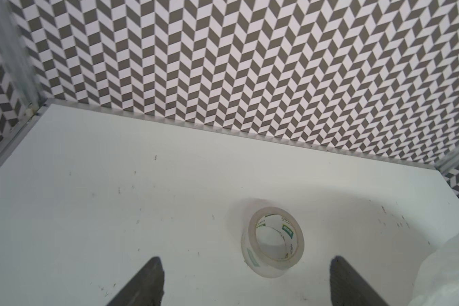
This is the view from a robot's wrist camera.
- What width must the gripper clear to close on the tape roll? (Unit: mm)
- Around 111 mm
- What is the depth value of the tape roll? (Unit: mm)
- Around 436 mm
